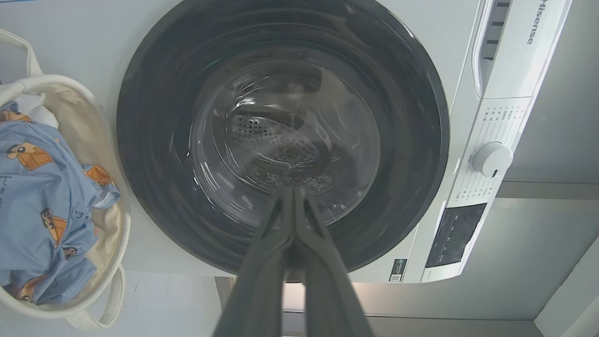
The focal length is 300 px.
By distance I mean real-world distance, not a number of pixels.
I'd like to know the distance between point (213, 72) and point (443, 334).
~165.9cm

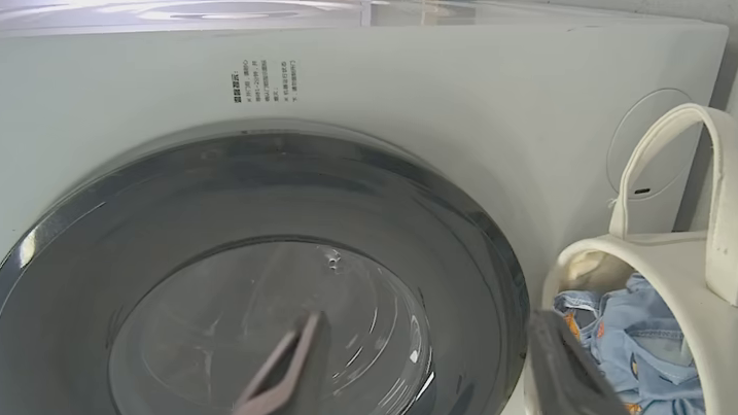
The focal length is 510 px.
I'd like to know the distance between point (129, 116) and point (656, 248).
~38.3cm

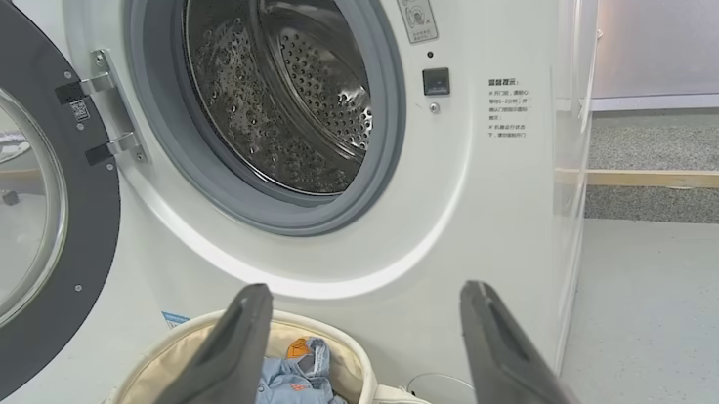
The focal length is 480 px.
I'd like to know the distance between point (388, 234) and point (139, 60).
~31.9cm

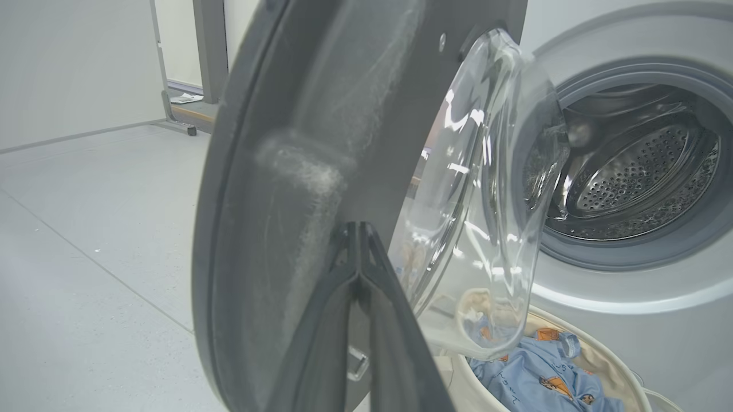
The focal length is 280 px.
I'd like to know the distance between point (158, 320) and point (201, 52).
~147.4cm

